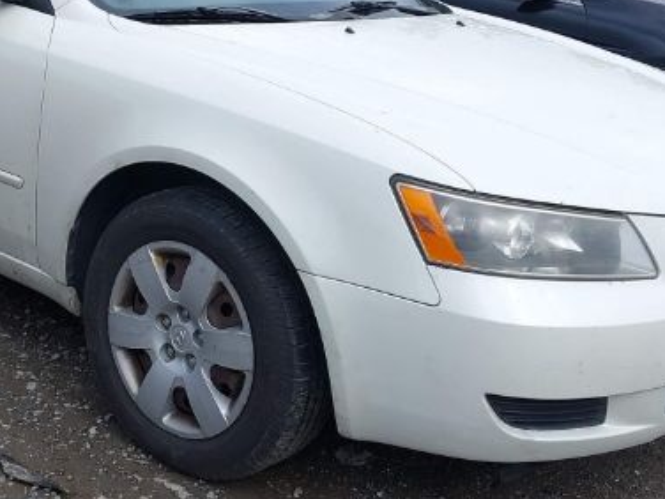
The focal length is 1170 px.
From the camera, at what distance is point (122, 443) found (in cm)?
310

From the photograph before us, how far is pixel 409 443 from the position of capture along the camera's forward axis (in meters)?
2.69

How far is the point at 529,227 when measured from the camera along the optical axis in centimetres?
256

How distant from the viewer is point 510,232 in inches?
100

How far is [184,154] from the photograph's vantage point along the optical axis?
9.06ft

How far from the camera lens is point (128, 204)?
3.01m

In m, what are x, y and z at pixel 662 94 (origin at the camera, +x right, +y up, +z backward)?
(0.94, 0.45, -3.44)

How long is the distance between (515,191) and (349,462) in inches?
38.3

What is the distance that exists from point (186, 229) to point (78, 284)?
536mm

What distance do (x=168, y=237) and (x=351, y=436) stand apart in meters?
0.63

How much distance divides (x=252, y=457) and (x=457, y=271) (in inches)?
27.3

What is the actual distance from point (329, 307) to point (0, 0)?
1.37m

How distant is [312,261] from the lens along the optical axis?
8.51 ft

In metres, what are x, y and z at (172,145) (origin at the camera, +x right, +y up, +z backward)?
(-0.38, 0.25, -2.78)

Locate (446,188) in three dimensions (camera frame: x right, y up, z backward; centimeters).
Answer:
(24, 13, -252)

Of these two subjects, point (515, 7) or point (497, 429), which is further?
point (515, 7)

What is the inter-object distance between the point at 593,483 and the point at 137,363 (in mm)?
1247

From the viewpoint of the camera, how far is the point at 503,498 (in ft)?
10.2

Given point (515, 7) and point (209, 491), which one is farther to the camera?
point (515, 7)

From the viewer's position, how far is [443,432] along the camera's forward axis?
8.70 feet
